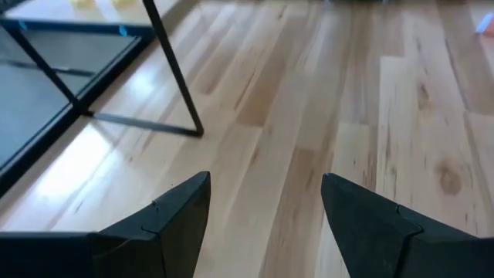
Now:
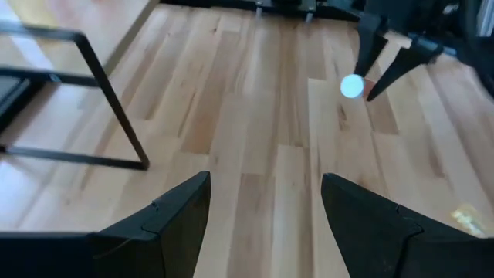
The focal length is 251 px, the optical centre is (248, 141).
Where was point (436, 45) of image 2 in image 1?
out of view
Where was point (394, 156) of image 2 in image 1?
out of view
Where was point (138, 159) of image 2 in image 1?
[194, 127]
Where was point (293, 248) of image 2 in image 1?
hidden
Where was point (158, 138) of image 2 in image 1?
[215, 110]
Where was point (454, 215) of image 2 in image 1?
out of view
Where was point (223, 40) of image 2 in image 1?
[288, 24]
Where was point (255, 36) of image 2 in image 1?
[322, 18]
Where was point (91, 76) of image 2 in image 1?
[150, 25]
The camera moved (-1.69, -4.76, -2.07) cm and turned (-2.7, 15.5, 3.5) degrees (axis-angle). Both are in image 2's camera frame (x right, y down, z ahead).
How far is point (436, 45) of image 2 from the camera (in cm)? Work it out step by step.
In image 1: out of view, so can't triangulate
Estimated depth ≈ 25.5 cm
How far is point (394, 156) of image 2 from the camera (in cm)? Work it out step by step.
In image 1: out of view, so can't triangulate
Estimated depth ≈ 33.7 cm
